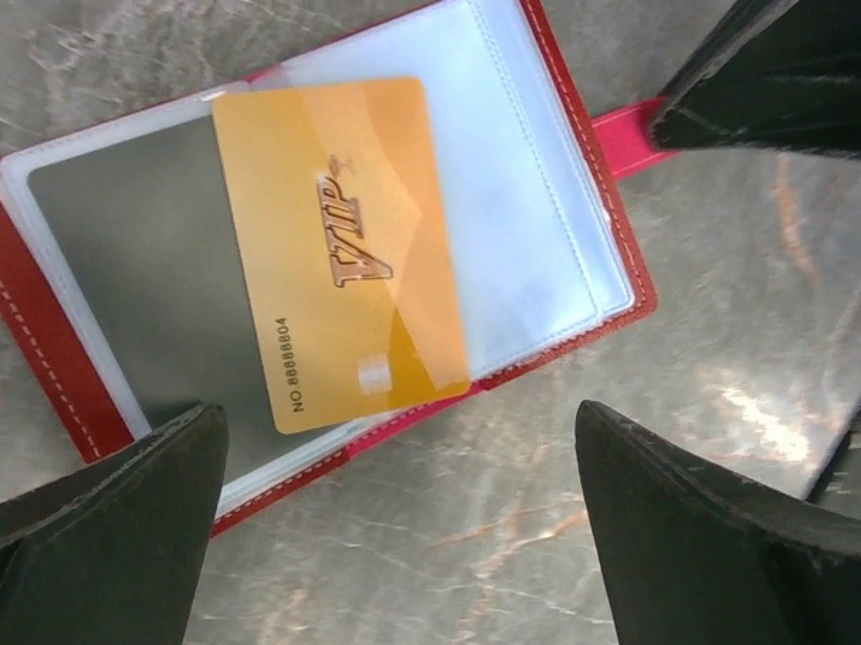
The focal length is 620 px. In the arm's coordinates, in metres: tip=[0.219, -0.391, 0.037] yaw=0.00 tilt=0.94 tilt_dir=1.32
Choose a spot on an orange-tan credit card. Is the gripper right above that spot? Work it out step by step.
Orange-tan credit card: at (324, 148)
Where the gripper would land: (384, 414)
Offset right in the image: about -0.017 m
Offset up in the image: about 0.067 m
Image right, in the arm's axes = (cos(yaw), sin(yaw)) = (cos(0.00), sin(0.00)) = (1.000, 0.000)
Image up, in the arm's axes = (-sin(yaw), cos(yaw)) = (0.000, 1.000)
Move = offset right * image right + offset up * image up = -0.017 * (1.000, 0.000) + 0.067 * (0.000, 1.000) = (-0.017, 0.067) m
New position = tip + move = (0.219, -0.391) + (-0.017, 0.067) = (0.202, -0.324) m
Distance to move = sqrt((-0.017)^2 + 0.067^2) = 0.069 m
Lined up (within 0.02 m)? 0.069 >= 0.02, so no
